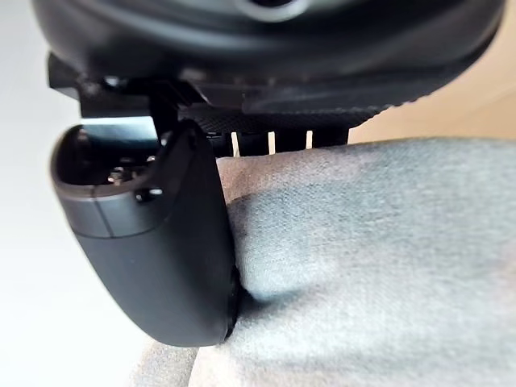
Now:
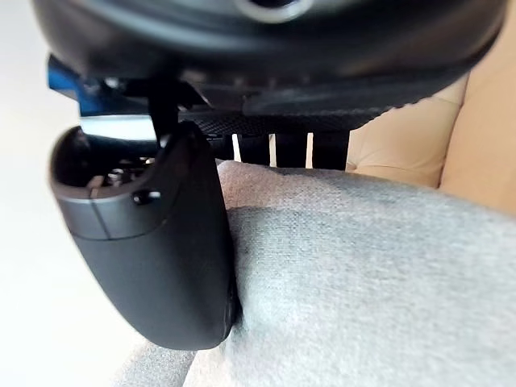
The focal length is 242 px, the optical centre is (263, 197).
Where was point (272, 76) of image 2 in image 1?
on the gripper
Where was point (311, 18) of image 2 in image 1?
on the gripper
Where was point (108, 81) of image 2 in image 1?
on the gripper
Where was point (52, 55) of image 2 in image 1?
on the gripper
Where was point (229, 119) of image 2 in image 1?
on the gripper
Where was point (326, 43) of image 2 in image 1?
on the gripper
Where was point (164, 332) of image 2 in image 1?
on the gripper
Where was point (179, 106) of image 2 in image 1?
on the gripper
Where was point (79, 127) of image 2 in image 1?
on the gripper
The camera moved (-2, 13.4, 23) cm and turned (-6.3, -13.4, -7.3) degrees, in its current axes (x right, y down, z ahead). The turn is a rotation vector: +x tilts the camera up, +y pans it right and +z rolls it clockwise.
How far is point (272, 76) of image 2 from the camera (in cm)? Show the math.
Match in image 1: it moves with the camera, so can't triangulate
Depth by eye ≈ 4.6 cm
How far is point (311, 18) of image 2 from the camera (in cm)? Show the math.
Match in image 1: it moves with the camera, so can't triangulate
Depth by eye ≈ 3.8 cm
